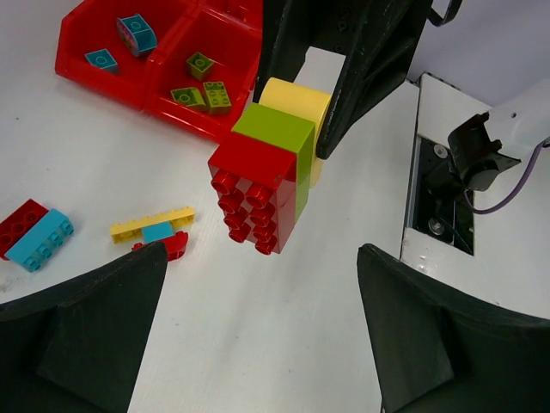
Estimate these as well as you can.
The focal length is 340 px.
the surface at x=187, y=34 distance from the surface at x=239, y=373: 45 cm
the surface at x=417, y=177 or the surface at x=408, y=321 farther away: the surface at x=417, y=177
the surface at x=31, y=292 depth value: 35 cm
